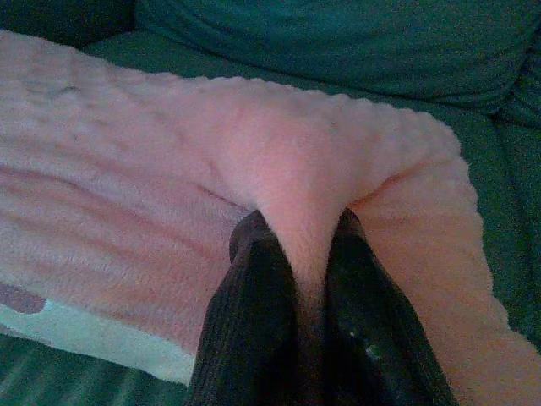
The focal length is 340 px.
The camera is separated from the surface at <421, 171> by 5.2 in.
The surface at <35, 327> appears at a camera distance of 4.0 in.
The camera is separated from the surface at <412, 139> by 5.6 in.
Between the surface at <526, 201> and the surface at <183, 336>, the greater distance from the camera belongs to the surface at <526, 201>.
